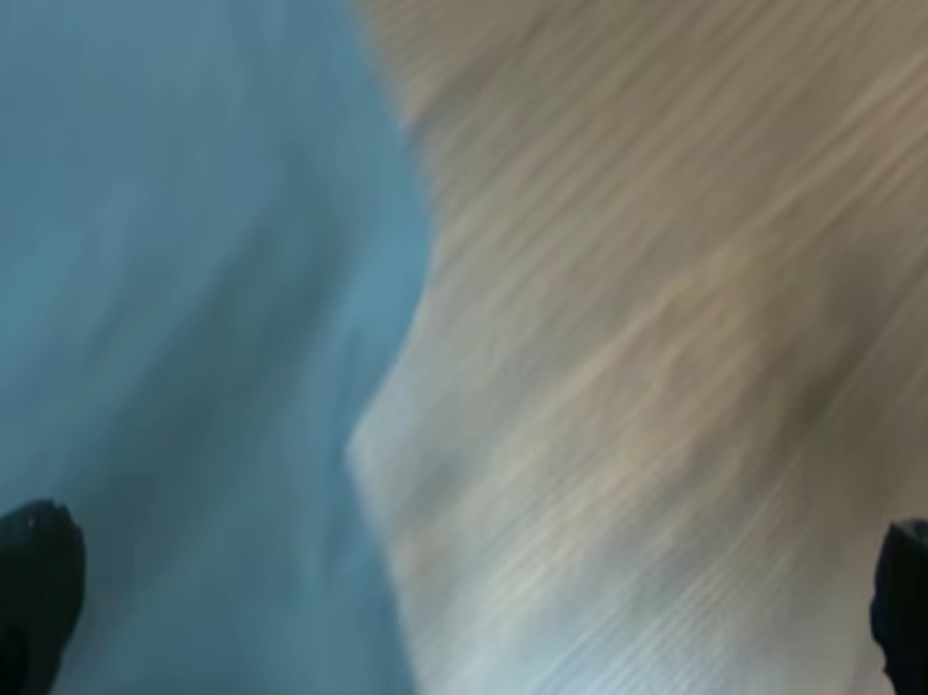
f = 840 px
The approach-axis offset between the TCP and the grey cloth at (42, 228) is 18cm.
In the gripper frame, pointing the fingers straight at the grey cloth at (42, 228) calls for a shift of 14cm to the left and 4cm down.
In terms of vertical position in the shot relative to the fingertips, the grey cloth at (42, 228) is further up.
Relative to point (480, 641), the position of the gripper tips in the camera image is higher.
